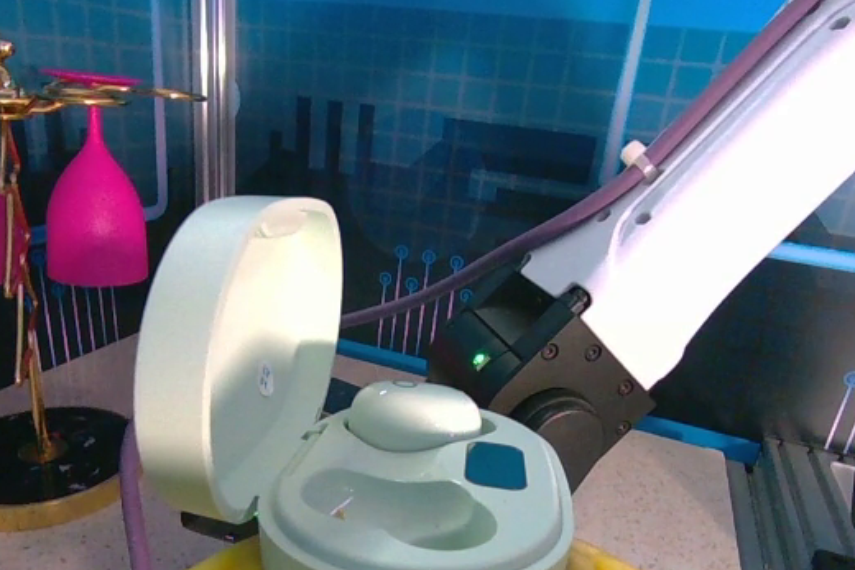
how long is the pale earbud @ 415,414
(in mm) 18 millimetres
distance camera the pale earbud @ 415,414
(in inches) 3.3 inches
